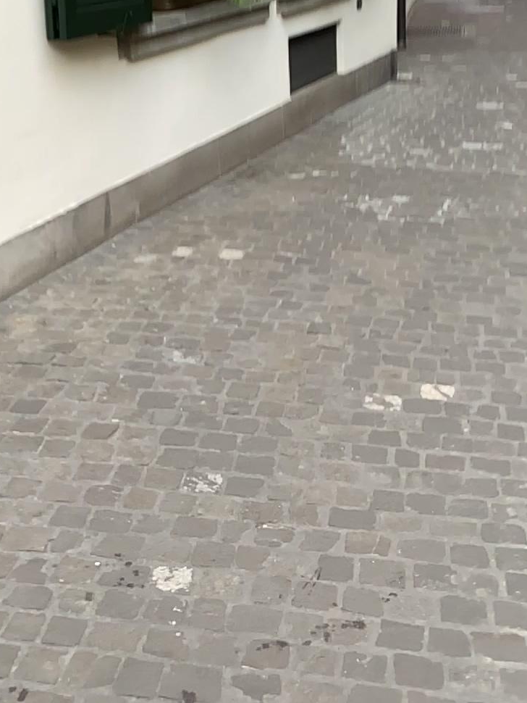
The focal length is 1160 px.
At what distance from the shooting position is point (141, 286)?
4258 millimetres

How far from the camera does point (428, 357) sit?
12.2 ft

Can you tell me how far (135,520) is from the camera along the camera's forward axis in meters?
2.77

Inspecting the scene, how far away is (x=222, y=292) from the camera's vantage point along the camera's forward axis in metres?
4.23

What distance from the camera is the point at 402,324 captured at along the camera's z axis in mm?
3971

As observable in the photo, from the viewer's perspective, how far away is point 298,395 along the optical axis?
3.44m

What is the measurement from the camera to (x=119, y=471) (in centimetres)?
299

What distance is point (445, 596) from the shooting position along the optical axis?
2517 millimetres

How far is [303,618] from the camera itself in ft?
7.99
